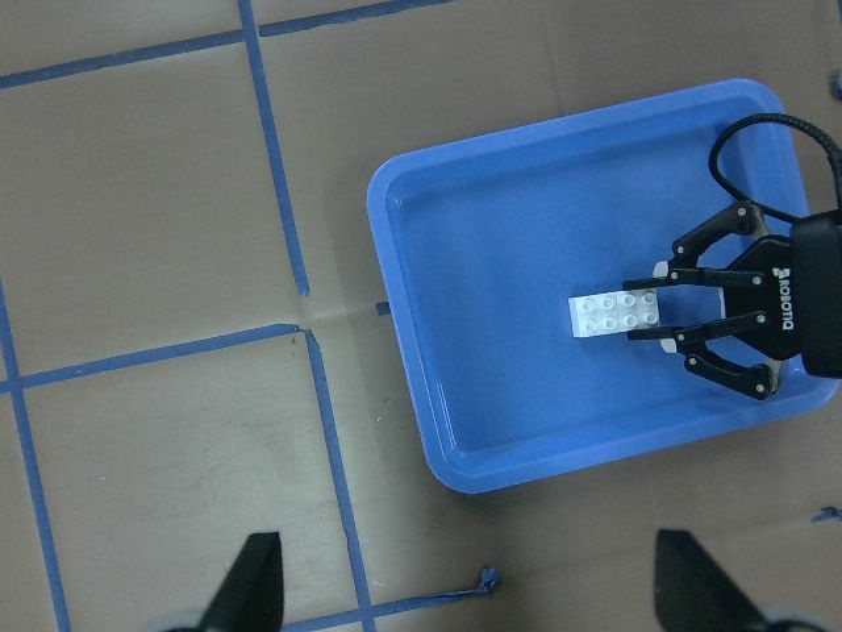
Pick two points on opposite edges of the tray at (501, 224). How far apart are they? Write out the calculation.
Real size ≈ 26.6 cm
Opposite edges: (565, 117), (643, 452)
Size in the image = sqrt((643 - 565)^2 + (452 - 117)^2) = 344 px
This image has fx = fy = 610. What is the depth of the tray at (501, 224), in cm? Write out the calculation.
Distance = focal length * real size / size in the image = 610 * 26.6 / 344 = 47.2 cm
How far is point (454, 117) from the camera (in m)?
0.499
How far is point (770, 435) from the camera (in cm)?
50.3
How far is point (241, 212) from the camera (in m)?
0.496
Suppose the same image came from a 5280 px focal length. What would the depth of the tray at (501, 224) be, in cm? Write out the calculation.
Distance = focal length * real size / size in the image = 5280 * 26.6 / 344 = 408.3 cm
